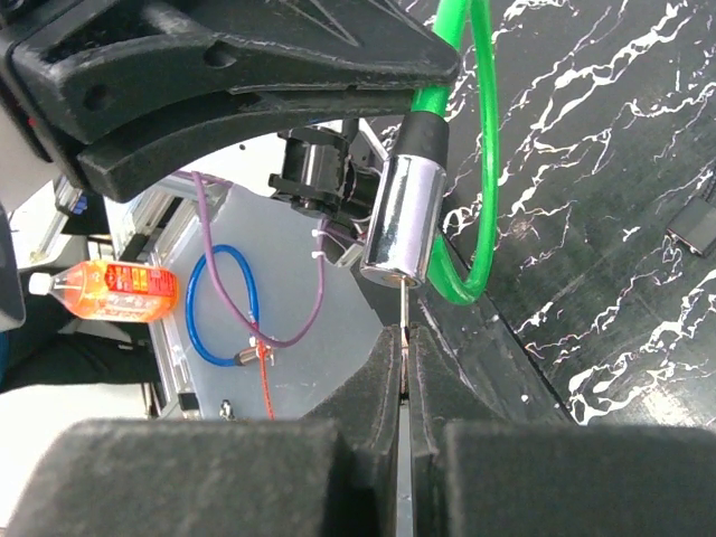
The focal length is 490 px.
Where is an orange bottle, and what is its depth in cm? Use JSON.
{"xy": [106, 290], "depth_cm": 74.7}
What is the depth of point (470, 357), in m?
0.47
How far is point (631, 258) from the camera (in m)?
0.39
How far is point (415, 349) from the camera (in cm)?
11.9
